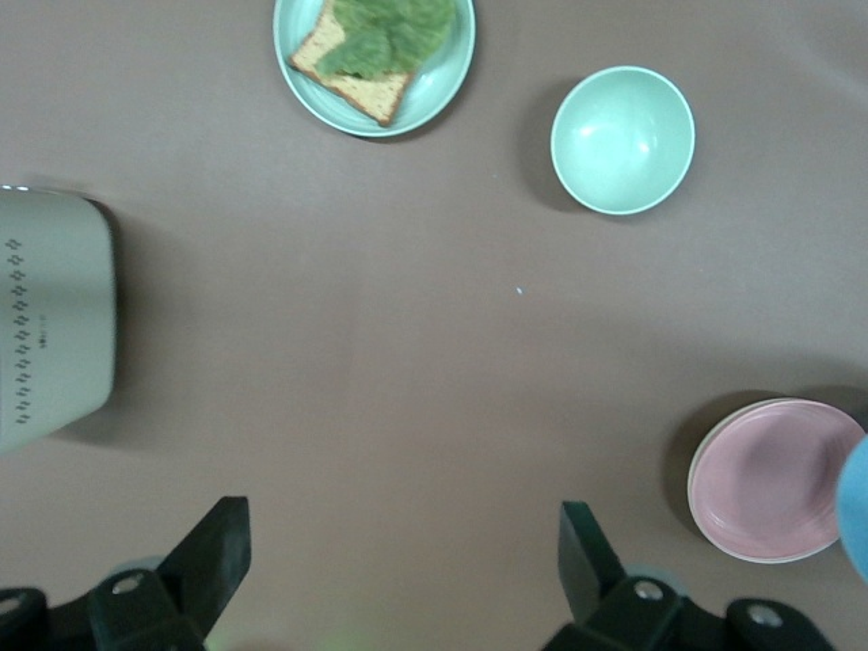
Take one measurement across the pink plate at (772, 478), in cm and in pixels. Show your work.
Actual size ≈ 19.0 cm
Edges: (750, 560), (790, 398)
Size in the image = sqrt((790 - 750)^2 + (560 - 398)^2) = 167 px
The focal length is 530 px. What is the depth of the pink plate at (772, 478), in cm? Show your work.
Distance from the camera = focal length * actual size / size in the image = 530 * 19.0 / 167 = 60.3 cm
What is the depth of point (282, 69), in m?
0.527
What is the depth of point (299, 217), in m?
0.578
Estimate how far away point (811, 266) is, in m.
0.565
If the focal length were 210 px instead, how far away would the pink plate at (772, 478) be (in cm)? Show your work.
Distance from the camera = focal length * actual size / size in the image = 210 * 19.0 / 167 = 23.9 cm
